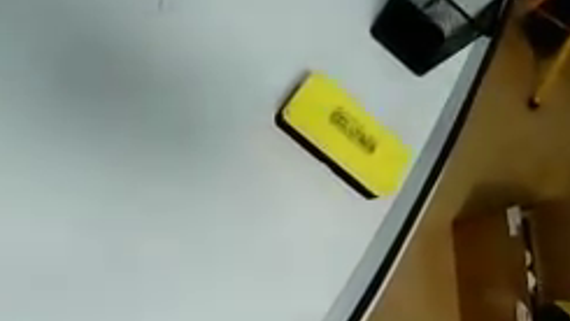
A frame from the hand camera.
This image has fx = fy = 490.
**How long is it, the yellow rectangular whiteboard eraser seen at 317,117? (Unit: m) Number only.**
0.11

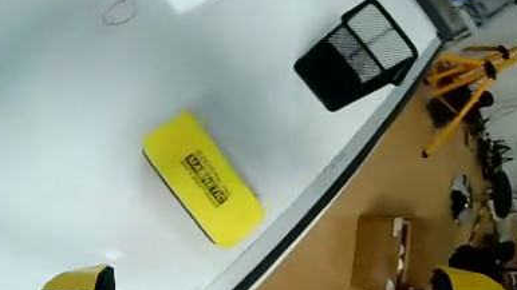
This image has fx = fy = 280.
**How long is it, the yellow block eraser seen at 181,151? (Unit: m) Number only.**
0.11

